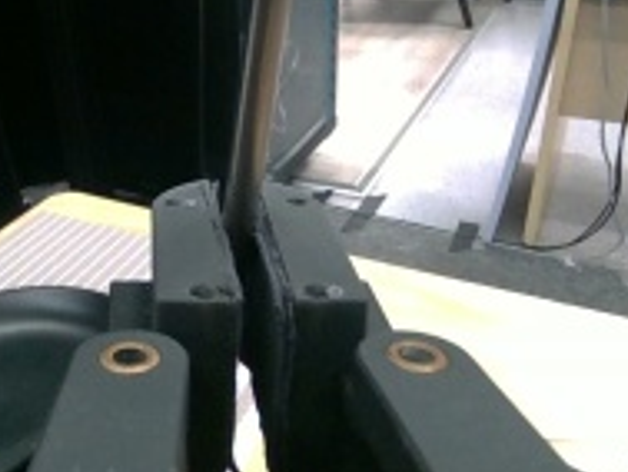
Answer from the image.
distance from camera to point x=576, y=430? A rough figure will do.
0.45 meters, roughly.
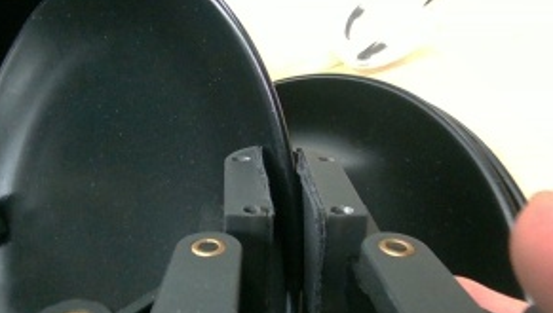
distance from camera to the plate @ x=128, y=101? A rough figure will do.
0.18 meters, roughly.
